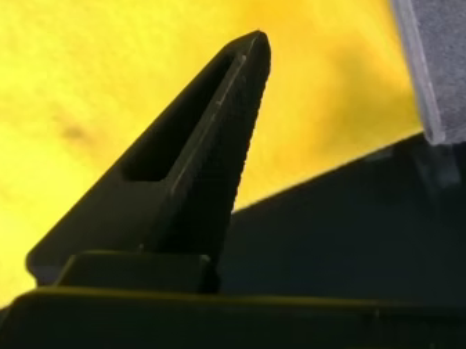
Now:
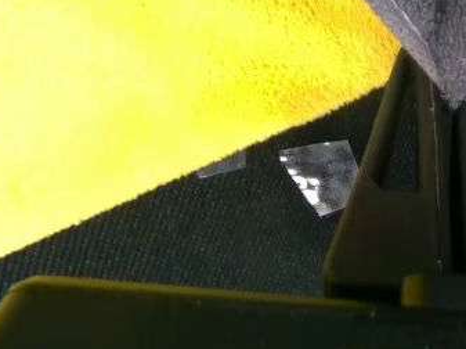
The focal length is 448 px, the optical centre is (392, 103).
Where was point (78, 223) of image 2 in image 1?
[303, 180]
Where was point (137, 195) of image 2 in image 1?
[337, 166]
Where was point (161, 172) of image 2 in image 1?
[352, 153]
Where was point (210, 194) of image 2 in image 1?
[375, 169]
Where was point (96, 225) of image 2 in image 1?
[312, 182]
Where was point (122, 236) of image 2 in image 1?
[324, 190]
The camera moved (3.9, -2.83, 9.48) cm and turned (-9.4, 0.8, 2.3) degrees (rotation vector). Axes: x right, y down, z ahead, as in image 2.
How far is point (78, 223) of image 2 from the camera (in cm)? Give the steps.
Match in image 1: (303, 180)
Lens distortion: small
Corrected for the turn = (303, 180) rotated by (9.4, -0.8, -2.3) degrees = (300, 109)
Disparity in x = 300 - 78 = 222 px
Pixels from centre = 300 - 392 = -92 px
Depth = (focal length * move right - pixels from centre * move ahead) / disparity = (448 * 3.9 - (-92) * 9.48) / 222 = (1747.2 - (-872.16)) / 222 = 2619.36 / 222 = 11.8 cm
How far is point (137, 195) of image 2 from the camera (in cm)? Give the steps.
Match in image 1: (337, 166)
Lens distortion: small
Corrected for the turn = (337, 166) rotated by (9.4, -0.8, -2.3) degrees = (332, 94)
Disparity in x = 332 - 137 = 195 px
Pixels from centre = 332 - 392 = -60 px
Depth = (focal length * move right - pixels from centre * move ahead) / disparity = (448 * 3.9 - (-60) * 9.48) / 195 = (1747.2 - (-568.8)) / 195 = 2316 / 195 = 11.9 cm
